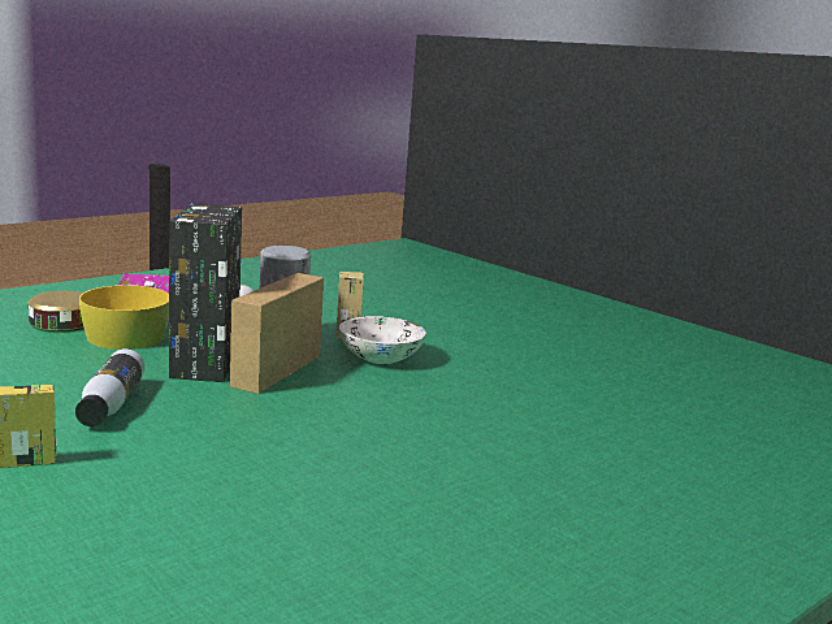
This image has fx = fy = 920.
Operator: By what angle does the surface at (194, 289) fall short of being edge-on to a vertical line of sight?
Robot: 0 deg
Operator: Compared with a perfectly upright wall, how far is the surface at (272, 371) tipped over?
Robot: 0 deg
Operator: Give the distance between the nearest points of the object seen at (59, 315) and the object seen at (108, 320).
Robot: 0.3 in
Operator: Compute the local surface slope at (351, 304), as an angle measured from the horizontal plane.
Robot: 90 deg
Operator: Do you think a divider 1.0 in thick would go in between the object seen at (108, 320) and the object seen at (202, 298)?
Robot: yes
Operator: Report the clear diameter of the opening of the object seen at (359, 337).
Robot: 3.9 in
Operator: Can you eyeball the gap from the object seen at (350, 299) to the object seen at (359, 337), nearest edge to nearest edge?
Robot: 0.6 in
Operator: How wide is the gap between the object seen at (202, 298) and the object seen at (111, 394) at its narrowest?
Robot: 1.3 in
